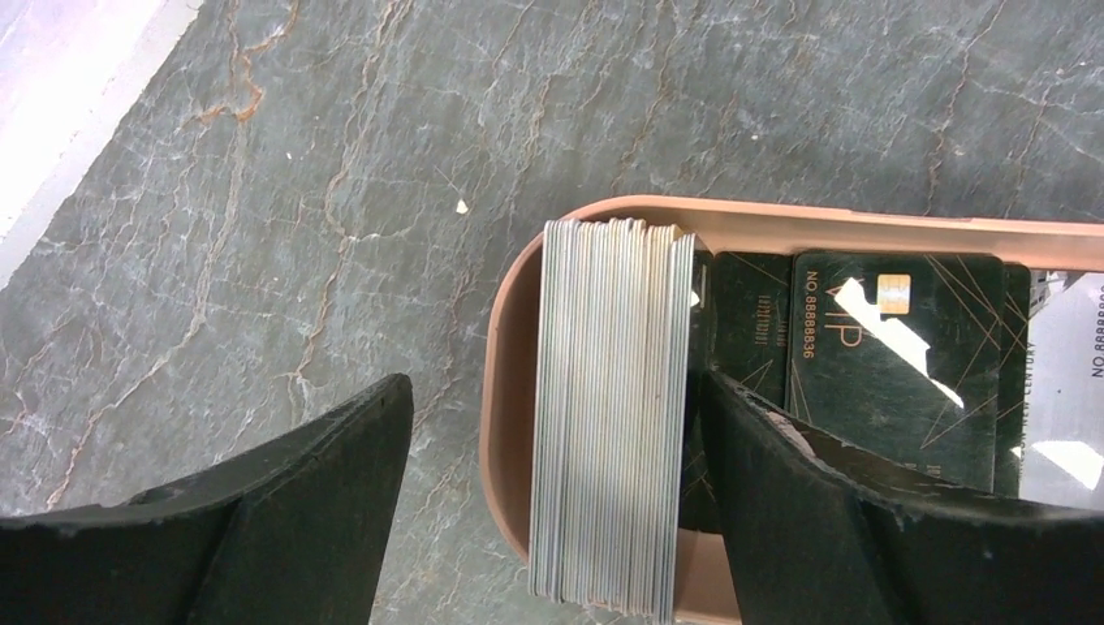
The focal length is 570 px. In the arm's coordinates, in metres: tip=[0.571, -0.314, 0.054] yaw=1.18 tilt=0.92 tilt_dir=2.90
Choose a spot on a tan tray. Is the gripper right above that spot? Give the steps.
Tan tray: at (1044, 244)
Going straight down, the gripper lands at: (553, 384)
Gap right in the picture ≈ 0.123 m
Gap up in the picture ≈ 0.035 m
Picture right, in the arm's axes = (cos(yaw), sin(yaw)) = (cos(1.18), sin(1.18)) = (0.381, 0.925)
Picture up, in the arm's axes = (-sin(yaw), cos(yaw)) = (-0.925, 0.381)
Move = gap right × picture right + gap up × picture up = 0.123 × (0.381, 0.925) + 0.035 × (-0.925, 0.381) = (0.014, 0.127) m
Target = tip + move = (0.571, -0.314) + (0.014, 0.127) = (0.585, -0.187) m
Distance to move = √(0.014² + 0.127²) = 0.128 m
Lined up (within 0.02 m)? 0.128 ≥ 0.02, so no
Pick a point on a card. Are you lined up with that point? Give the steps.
Card: at (895, 319)
Going straight down, the gripper lands at: (553, 384)
Gap right in the picture ≈ 0.093 m
Gap up in the picture ≈ 0.017 m
Picture right, in the arm's axes = (cos(yaw), sin(yaw)) = (cos(1.18), sin(1.18)) = (0.381, 0.925)
Picture up, in the arm's axes = (-sin(yaw), cos(yaw)) = (-0.925, 0.381)
Move = gap right × picture right + gap up × picture up = 0.093 × (0.381, 0.925) + 0.017 × (-0.925, 0.381) = (0.020, 0.093) m
Target = tip + move = (0.571, -0.314) + (0.020, 0.093) = (0.591, -0.221) m
Distance to move = √(0.020² + 0.093²) = 0.095 m
Lined up (within 0.02 m)? 0.095 ≥ 0.02, so no
